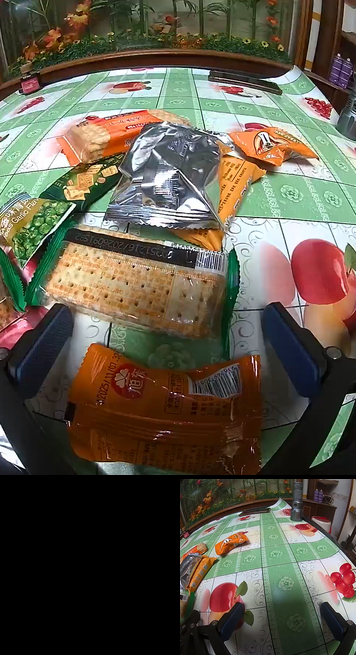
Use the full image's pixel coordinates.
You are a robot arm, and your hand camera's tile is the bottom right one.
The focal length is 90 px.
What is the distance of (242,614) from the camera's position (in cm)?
10.4

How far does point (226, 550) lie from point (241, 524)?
7.22 inches

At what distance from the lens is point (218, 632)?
0.181 ft

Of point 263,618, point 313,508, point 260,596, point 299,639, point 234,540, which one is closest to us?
point 299,639

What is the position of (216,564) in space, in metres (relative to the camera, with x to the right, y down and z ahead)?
(-0.114, -0.007, 0.180)

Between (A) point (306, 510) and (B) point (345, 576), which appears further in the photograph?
(A) point (306, 510)

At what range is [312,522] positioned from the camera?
0.257m

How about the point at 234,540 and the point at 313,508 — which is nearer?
the point at 234,540

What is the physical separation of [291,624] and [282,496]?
1400 millimetres

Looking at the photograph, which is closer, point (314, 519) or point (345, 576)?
point (345, 576)

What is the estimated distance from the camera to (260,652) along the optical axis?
0.072 m

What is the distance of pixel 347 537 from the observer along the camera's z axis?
899 mm

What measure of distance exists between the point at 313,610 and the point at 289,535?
18.6 cm

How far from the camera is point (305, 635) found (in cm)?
7.9

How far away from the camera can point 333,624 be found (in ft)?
0.195

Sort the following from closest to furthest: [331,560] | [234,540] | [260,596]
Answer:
[260,596] → [331,560] → [234,540]

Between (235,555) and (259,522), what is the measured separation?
0.181m

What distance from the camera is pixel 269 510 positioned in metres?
0.401

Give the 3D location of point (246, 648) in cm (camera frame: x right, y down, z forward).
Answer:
(-3.0, 9.3, 7.6)

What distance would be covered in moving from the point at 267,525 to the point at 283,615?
10.47 inches

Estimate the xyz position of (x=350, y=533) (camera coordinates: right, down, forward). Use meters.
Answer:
(1.100, -0.512, 0.830)

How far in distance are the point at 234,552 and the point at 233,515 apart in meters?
0.405

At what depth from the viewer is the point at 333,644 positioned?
0.197 feet
